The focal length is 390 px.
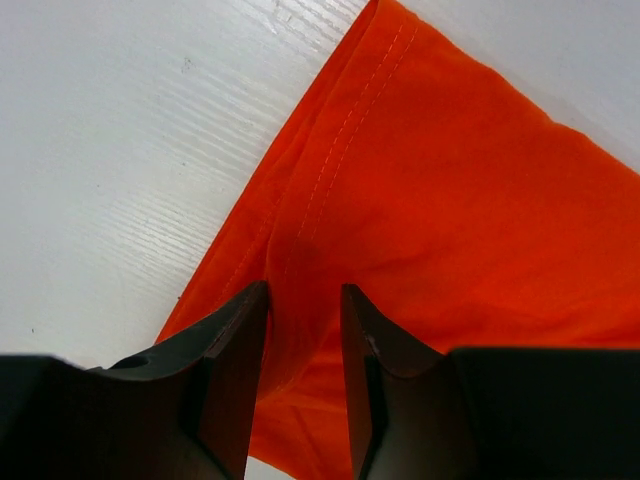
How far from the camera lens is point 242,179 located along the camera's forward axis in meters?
0.171

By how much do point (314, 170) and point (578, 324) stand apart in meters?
0.145

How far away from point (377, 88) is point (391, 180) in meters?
0.038

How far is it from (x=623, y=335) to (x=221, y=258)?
0.194m

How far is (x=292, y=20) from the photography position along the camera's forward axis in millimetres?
154

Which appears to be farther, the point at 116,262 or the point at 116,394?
the point at 116,262

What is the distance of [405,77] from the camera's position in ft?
0.512

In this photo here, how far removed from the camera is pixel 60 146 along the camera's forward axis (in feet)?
0.541

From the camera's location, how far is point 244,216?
17.1cm

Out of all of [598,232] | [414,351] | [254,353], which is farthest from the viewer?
[598,232]

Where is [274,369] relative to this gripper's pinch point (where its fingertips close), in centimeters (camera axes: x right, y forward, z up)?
(-1.4, 2.9, -3.9)

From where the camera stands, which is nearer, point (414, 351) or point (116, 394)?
point (116, 394)

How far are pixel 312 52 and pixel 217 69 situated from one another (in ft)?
0.129

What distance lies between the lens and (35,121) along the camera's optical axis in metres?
0.162

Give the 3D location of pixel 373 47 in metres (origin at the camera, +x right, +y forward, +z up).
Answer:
(0.023, 0.153, 0.078)

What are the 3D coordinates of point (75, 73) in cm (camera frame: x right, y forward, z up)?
(-9.8, 15.7, 7.0)

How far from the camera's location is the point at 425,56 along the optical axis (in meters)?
0.154

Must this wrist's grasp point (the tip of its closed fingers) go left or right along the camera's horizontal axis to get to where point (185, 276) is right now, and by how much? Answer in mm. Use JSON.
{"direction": "left", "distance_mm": 56}

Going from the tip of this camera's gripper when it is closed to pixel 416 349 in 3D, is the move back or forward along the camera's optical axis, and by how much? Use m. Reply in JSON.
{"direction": "back", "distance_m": 0.067}

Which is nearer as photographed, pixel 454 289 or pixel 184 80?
pixel 184 80

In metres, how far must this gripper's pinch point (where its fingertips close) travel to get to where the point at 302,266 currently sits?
0.025

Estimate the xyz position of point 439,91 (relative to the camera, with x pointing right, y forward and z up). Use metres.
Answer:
(0.050, 0.158, 0.063)

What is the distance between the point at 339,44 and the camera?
15.6 cm

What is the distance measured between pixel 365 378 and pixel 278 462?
16.0 centimetres

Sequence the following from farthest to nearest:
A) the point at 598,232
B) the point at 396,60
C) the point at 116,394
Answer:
the point at 598,232, the point at 396,60, the point at 116,394

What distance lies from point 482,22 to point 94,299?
0.210m

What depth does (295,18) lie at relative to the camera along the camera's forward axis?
0.153m
